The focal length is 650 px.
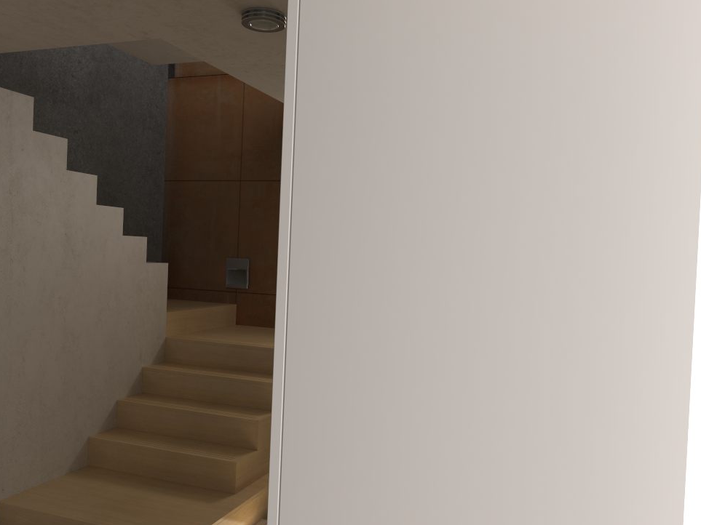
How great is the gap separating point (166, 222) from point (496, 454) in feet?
17.5

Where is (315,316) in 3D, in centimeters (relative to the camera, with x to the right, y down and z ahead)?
(-6, 9, 102)

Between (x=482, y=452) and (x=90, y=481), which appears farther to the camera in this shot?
(x=90, y=481)

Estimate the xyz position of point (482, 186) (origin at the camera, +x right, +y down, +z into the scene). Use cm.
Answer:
(19, -11, 93)

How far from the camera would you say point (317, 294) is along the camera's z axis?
1015mm

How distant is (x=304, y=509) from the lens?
1023 millimetres

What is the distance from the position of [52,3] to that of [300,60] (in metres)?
1.99

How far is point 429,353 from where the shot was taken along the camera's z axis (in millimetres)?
953

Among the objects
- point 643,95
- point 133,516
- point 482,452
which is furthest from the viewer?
point 133,516

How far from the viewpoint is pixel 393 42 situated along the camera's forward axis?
0.97 metres

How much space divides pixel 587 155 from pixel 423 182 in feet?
0.75

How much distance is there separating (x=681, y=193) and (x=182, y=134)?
5446mm

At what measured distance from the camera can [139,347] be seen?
441 cm

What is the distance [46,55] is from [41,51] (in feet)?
0.16

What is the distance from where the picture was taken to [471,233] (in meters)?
0.93

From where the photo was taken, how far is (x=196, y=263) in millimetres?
5761

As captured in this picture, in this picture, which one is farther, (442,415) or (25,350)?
(25,350)

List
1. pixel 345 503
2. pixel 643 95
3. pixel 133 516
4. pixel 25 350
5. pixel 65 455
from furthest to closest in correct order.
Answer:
pixel 65 455 > pixel 25 350 > pixel 133 516 > pixel 345 503 > pixel 643 95

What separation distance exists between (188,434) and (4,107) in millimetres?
2152

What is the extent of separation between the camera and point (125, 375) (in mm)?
4292

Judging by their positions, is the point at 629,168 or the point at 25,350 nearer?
the point at 629,168

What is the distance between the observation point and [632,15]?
2.82 feet

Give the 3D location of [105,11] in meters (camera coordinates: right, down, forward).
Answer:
(-0.99, -1.01, 2.60)
